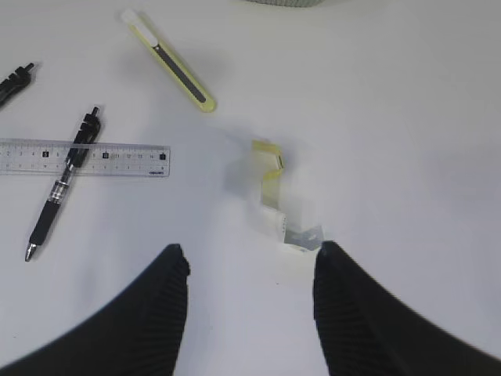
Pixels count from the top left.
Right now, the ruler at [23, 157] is 0.297 metres from the gripper tips.
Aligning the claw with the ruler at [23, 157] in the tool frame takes 0.192 metres to the left and 0.054 metres down.
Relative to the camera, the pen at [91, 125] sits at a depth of 0.353 metres.
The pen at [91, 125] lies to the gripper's left.
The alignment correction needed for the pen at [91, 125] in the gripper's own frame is 0.139 metres to the left and 0.033 metres down.
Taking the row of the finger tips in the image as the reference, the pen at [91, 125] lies above it.
